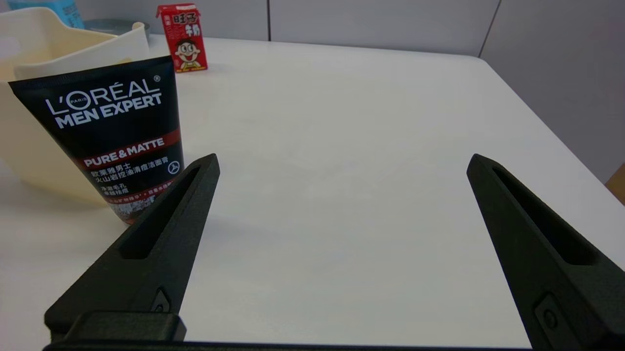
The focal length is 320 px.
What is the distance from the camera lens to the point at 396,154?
0.382 metres

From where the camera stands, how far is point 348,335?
8.86 inches

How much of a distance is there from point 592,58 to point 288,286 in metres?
0.743

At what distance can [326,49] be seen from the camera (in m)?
0.639

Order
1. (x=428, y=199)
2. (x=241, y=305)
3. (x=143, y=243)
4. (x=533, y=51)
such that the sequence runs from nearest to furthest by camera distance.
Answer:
1. (x=143, y=243)
2. (x=241, y=305)
3. (x=428, y=199)
4. (x=533, y=51)

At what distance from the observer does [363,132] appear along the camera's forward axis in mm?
414

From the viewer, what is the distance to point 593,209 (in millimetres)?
323

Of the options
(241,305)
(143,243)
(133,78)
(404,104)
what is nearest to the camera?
(143,243)

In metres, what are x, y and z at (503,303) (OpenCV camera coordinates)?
(0.149, 0.100, 0.245)

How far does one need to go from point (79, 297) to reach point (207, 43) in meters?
0.677

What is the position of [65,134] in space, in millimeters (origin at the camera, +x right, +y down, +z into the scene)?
(-155, -26, 195)

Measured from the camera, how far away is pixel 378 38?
646mm

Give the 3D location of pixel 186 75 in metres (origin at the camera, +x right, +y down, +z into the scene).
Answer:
(-0.216, -0.171, 0.533)

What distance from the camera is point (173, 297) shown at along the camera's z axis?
9.0 centimetres

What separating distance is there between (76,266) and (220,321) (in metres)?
0.135

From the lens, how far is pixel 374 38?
64.5cm

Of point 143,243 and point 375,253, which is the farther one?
point 375,253

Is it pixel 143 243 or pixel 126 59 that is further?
pixel 126 59

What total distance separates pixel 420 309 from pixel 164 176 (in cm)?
22.6

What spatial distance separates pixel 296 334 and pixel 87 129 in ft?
0.637

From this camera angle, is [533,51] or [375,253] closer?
[375,253]

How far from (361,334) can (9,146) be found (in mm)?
335

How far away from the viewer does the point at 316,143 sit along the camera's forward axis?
1.281 feet
